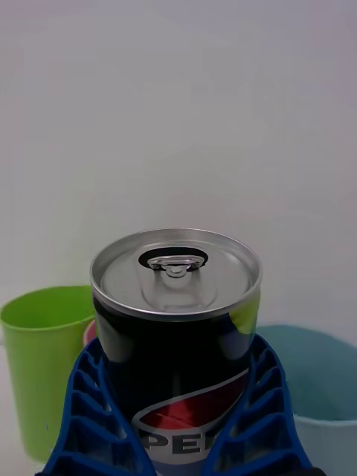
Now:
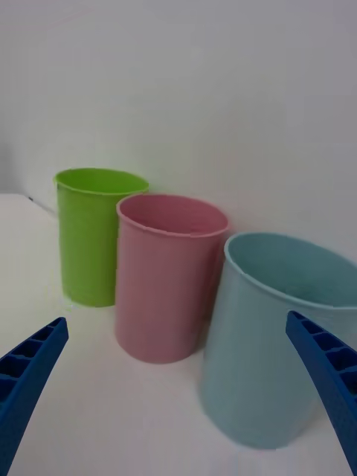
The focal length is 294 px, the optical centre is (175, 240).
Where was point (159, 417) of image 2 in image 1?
out of view
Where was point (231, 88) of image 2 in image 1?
[177, 190]
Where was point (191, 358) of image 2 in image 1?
out of view
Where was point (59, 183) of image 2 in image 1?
[8, 325]
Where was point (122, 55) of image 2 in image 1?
[54, 170]
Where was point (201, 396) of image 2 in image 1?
out of view
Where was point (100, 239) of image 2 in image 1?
[69, 376]
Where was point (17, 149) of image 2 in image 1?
out of view
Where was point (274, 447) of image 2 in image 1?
out of view
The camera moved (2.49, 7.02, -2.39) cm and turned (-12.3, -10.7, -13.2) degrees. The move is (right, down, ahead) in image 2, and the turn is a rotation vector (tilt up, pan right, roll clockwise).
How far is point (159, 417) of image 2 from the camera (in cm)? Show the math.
Same point in image 1: out of view, so can't triangulate
Depth by eye ≈ 36.8 cm
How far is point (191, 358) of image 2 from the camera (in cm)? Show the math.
Same point in image 1: out of view, so can't triangulate
Depth by eye ≈ 46.6 cm
